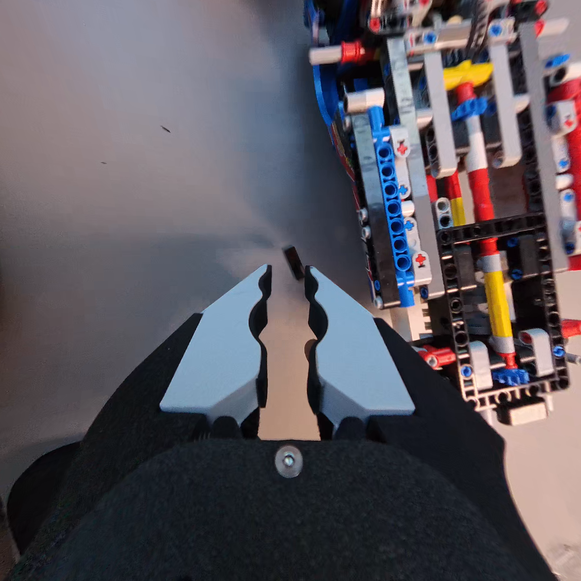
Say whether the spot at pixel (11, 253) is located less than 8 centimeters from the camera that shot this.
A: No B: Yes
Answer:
A
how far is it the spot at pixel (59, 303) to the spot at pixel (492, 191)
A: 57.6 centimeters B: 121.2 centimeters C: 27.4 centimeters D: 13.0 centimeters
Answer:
C
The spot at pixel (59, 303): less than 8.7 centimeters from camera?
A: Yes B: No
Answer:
B
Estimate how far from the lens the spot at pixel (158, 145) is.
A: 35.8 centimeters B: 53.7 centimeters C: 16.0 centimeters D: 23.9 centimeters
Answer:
C
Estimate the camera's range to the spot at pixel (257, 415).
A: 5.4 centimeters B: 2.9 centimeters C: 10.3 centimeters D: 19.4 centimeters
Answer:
D
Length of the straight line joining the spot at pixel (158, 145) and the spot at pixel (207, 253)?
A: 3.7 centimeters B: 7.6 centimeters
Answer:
B
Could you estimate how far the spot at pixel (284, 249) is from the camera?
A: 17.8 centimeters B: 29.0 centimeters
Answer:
A
